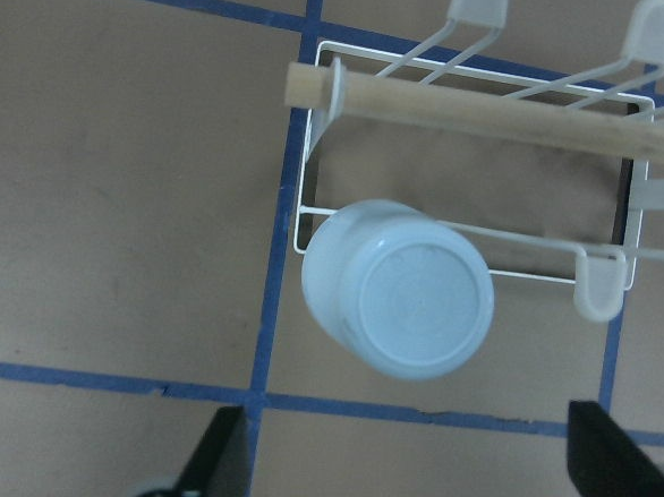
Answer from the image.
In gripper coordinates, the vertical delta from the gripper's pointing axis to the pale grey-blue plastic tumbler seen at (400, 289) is 3.2 cm up.
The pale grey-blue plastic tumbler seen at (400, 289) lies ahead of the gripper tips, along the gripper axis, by 3.1 cm.
